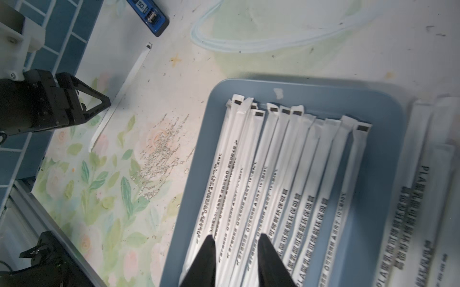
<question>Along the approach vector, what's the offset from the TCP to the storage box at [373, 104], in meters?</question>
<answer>0.099 m.</answer>
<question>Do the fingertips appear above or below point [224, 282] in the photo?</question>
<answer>Above.</answer>
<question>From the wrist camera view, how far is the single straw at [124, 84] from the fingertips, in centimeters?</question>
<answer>35.8 cm.</answer>
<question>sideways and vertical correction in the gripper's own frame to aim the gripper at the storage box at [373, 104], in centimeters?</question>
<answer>14.0 cm right and 5.2 cm up.</answer>
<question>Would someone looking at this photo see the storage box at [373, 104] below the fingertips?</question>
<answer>No.</answer>
